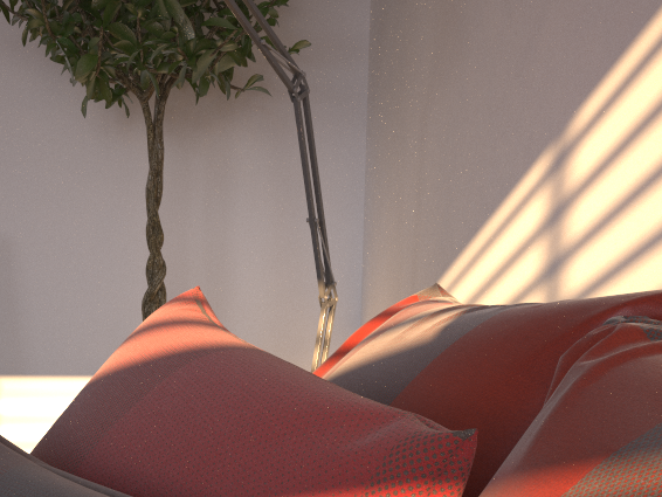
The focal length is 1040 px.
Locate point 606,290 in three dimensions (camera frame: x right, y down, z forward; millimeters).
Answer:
(325, 50, 1221)

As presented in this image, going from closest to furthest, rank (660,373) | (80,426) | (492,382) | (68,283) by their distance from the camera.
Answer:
(660,373), (492,382), (80,426), (68,283)

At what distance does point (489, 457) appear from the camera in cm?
76

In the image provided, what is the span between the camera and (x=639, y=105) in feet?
3.79

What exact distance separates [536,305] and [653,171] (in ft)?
1.03

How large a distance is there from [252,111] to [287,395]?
2.14 metres

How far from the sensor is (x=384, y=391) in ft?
3.02

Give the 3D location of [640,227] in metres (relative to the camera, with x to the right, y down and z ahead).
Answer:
(0.34, -0.02, 1.14)

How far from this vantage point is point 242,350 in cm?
93

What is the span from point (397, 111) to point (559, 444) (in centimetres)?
197

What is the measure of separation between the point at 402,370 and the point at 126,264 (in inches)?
77.5

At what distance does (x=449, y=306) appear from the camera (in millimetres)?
1139

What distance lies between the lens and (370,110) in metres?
2.83

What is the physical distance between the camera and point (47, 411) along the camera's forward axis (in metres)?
2.78

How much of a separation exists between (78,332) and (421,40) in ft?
4.03

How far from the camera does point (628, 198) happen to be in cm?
117

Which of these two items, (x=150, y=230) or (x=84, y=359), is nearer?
(x=150, y=230)

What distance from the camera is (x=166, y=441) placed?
81 cm

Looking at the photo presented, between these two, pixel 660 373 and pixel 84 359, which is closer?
pixel 660 373

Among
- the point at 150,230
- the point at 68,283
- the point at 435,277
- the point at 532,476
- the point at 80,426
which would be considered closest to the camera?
the point at 532,476

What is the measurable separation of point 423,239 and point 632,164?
3.30 ft

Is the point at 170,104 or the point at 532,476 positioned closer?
the point at 532,476

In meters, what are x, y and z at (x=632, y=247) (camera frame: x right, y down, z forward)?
(0.34, 0.00, 1.16)
